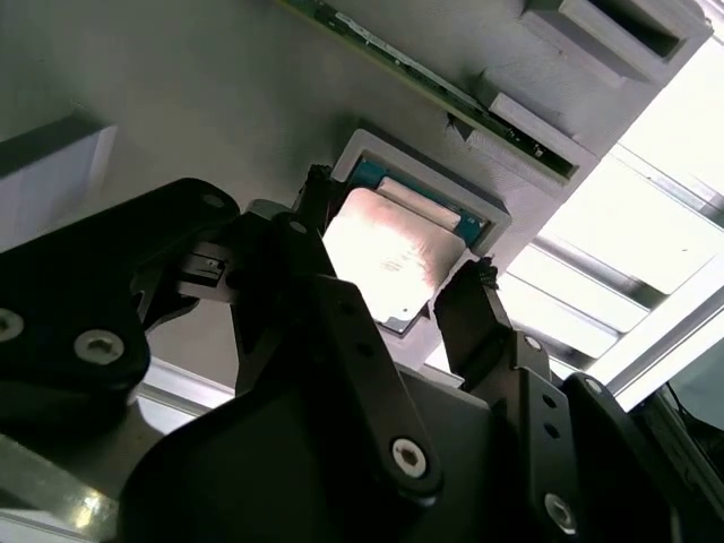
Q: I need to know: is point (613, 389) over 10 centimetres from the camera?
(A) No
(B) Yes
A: (B) Yes
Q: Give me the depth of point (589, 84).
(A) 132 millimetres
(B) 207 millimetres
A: (A) 132 millimetres
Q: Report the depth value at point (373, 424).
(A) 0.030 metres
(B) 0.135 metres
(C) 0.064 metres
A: (C) 0.064 metres
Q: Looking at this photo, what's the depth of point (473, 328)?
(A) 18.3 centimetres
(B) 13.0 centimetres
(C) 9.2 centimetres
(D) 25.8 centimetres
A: (B) 13.0 centimetres
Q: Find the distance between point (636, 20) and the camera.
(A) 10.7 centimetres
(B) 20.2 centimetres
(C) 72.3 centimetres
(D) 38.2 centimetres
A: (A) 10.7 centimetres
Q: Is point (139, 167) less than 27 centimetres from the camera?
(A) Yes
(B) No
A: (A) Yes
